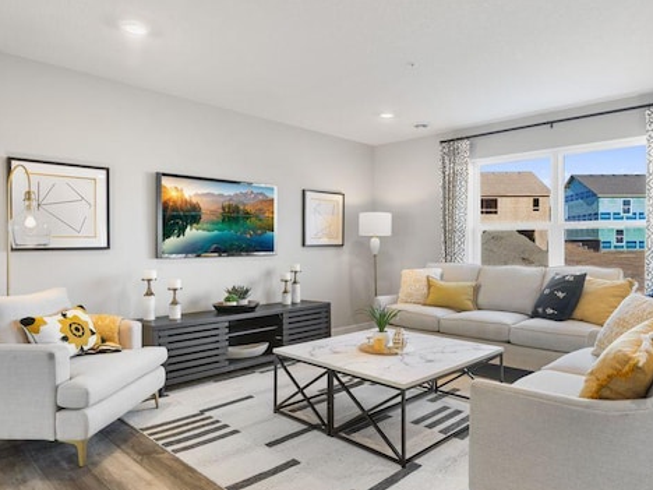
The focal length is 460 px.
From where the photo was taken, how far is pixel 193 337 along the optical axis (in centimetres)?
382

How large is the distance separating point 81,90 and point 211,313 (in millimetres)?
2109

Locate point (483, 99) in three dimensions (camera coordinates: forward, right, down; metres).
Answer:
(4.14, 1.47, -1.35)

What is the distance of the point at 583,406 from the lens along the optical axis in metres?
1.56

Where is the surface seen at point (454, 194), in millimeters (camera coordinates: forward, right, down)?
(5226, 1498, -587)

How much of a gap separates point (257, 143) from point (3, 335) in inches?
113

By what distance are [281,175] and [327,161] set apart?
2.44 ft

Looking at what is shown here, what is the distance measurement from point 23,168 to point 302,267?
2.78 metres

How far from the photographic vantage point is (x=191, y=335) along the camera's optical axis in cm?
382

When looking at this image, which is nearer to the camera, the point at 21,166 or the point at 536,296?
the point at 21,166

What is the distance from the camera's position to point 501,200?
5140 millimetres

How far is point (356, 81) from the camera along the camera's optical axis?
147 inches

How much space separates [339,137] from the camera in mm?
5691

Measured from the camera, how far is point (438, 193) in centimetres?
542

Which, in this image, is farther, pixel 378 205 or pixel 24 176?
pixel 378 205

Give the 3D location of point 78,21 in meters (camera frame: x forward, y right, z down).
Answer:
(2.82, -1.47, -1.34)

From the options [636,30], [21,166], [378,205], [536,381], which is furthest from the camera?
[378,205]

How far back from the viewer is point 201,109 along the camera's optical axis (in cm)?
443

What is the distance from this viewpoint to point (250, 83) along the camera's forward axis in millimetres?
3828

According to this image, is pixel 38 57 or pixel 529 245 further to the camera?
pixel 529 245

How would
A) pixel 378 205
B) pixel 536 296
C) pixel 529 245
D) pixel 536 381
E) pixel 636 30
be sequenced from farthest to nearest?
pixel 378 205 > pixel 529 245 > pixel 536 296 > pixel 636 30 > pixel 536 381

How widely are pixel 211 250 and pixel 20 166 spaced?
1.64 metres

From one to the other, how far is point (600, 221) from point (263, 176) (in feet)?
11.4
